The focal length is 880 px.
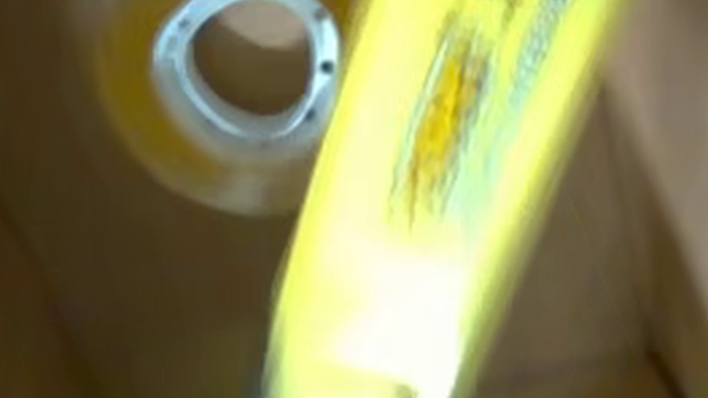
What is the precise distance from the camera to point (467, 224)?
0.09 meters

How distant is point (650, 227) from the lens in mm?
190

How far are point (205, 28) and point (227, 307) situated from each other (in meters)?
0.07

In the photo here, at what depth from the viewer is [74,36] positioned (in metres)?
0.17

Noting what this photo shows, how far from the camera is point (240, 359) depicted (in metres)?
0.21

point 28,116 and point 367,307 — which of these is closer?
point 367,307

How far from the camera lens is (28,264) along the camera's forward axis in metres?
0.20

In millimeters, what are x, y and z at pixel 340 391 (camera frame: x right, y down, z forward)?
(-1, 22, 102)

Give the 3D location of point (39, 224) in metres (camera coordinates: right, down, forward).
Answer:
(-0.068, 0.005, 0.193)

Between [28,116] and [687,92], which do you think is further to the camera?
[28,116]

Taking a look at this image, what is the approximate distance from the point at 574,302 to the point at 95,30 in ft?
0.41

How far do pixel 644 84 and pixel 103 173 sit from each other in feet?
0.37

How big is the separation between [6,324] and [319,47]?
8.4 centimetres

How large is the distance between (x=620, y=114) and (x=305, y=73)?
0.07 meters

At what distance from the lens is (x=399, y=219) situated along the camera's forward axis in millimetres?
93

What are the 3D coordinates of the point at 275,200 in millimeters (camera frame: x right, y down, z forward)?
(-17, 0, 191)

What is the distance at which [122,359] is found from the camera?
20.9 cm

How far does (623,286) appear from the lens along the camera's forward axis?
0.677ft

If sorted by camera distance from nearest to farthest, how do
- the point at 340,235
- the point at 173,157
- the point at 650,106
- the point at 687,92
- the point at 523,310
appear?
the point at 340,235, the point at 687,92, the point at 650,106, the point at 173,157, the point at 523,310

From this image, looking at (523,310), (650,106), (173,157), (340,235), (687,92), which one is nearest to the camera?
(340,235)

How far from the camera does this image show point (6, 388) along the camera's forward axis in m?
0.17

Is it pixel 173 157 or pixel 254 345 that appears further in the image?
pixel 254 345
